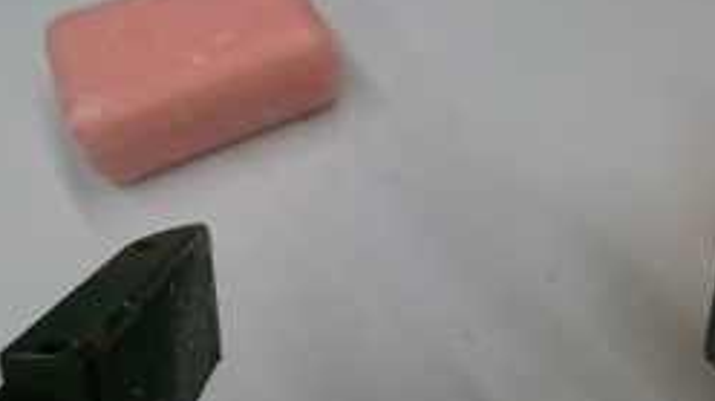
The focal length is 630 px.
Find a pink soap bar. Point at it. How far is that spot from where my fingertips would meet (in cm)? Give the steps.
Where the fingertips would meet: pixel (460, 272), depth: about 11.2 cm
Pink soap bar: pixel (194, 62), depth: about 17.1 cm
Forward = object depth - fingertip depth = 17.1 - 11.2 = 5.9 cm
Right of the fingertips: about -6.8 cm
Down from the fingertips: about -5.4 cm
Straight-line distance = sqrt(forward^2 + right^2 + down^2) = sqrt(5.9^2 + (-6.8)^2 + (-5.4)^2) = 10.5 cm
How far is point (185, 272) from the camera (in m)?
0.09
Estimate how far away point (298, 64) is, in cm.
17.7
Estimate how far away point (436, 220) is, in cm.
17.2
